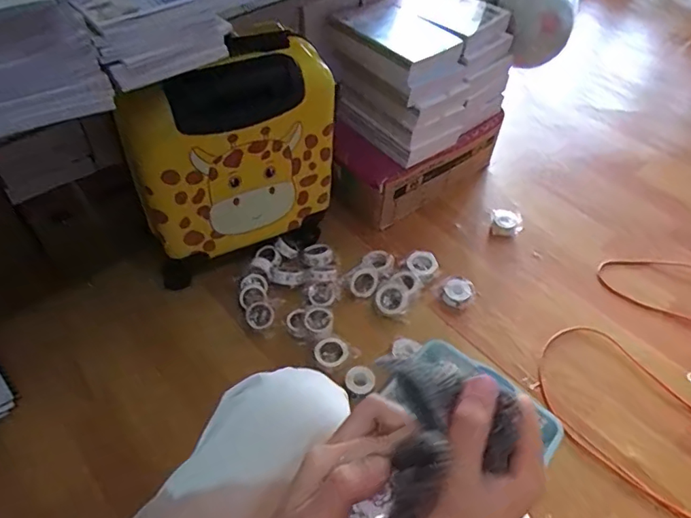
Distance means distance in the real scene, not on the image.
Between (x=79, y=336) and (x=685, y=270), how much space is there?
4.221 feet

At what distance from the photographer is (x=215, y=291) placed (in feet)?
3.437

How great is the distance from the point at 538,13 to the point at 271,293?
0.852 meters

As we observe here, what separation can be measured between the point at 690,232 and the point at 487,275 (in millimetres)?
512

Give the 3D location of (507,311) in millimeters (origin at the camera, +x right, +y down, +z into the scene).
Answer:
(329, 107, 1027)

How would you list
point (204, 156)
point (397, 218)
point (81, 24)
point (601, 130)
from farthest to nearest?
point (601, 130), point (397, 218), point (204, 156), point (81, 24)

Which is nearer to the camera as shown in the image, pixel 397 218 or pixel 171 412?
pixel 171 412

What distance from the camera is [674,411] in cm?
91.3

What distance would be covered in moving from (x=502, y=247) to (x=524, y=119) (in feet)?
1.978

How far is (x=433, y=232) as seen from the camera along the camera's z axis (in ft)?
4.006

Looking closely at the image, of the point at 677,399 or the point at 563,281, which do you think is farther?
the point at 563,281

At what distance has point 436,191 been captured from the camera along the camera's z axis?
1.230 meters

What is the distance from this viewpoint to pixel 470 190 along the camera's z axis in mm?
1294

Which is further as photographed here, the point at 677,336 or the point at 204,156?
the point at 677,336

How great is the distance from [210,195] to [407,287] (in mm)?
419

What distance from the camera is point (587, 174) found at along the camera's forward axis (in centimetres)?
132.1

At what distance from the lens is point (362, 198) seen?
1.192 m

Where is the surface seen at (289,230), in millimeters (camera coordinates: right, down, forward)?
(-117, -60, 1055)

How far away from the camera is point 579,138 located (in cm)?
142.7

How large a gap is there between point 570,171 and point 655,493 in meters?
0.807

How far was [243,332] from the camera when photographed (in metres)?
1.032

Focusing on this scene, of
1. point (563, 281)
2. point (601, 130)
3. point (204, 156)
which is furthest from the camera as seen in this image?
point (601, 130)

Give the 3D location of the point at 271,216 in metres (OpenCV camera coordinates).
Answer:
(-0.147, -0.084, 0.998)
